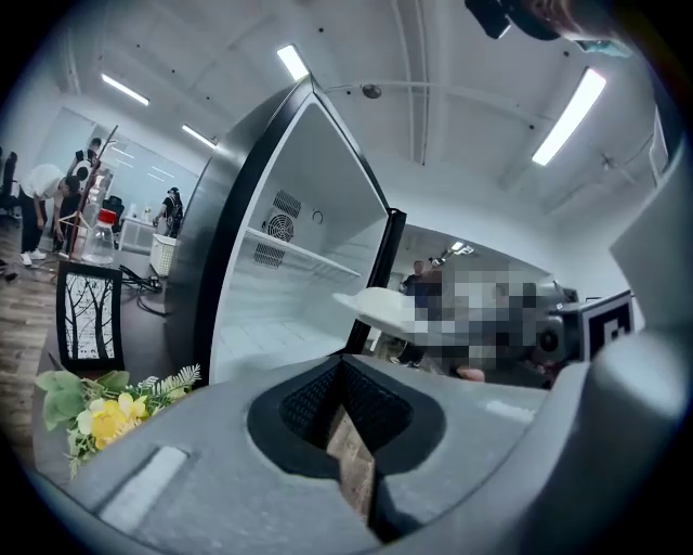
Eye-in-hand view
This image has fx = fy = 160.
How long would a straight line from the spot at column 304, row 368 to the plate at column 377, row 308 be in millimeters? ~109 mm.
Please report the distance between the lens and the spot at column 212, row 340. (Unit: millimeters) ~144 mm.
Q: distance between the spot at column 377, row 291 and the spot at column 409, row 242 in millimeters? ~4638 mm.
